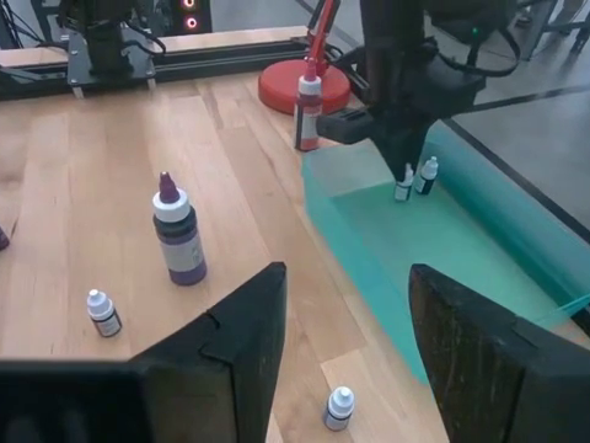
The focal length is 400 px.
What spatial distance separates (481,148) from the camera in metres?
2.041

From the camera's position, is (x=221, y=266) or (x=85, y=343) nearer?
(x=85, y=343)

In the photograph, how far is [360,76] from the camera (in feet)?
2.195

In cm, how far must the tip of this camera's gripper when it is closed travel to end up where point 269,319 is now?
3.3

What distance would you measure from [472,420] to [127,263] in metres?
0.379

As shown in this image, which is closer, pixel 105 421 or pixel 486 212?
pixel 105 421

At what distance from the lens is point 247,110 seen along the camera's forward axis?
2.014 ft

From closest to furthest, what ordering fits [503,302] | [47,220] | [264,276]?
[264,276] → [503,302] → [47,220]

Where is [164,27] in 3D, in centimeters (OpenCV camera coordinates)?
(-79.0, -117.3, 244.6)

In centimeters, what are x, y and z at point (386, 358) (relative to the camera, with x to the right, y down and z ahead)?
(7.7, 11.5, 33.4)

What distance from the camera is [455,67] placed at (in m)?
0.348

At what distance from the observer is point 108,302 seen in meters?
0.325

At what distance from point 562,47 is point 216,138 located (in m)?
3.604

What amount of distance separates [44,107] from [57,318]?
38.4 centimetres

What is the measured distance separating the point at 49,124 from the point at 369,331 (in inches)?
20.18

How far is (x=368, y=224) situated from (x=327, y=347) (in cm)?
15.8

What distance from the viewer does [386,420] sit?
0.299 meters

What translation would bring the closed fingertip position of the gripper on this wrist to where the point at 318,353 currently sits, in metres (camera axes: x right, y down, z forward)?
(0.005, 0.093, 0.227)

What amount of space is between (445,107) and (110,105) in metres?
0.492

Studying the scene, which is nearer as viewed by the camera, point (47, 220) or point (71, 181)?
point (47, 220)

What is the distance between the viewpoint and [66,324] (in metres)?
0.348

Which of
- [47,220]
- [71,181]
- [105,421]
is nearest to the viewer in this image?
[105,421]

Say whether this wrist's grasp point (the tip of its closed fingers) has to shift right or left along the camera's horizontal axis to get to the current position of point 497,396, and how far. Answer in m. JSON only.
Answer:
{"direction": "right", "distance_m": 0.018}

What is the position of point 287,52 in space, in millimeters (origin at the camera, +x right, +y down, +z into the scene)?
(-14, -307, 728)

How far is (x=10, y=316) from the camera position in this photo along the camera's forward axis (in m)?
0.352

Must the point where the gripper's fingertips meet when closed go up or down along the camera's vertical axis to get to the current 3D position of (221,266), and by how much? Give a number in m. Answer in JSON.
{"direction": "down", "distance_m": 0.026}

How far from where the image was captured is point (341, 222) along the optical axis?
37.3 centimetres
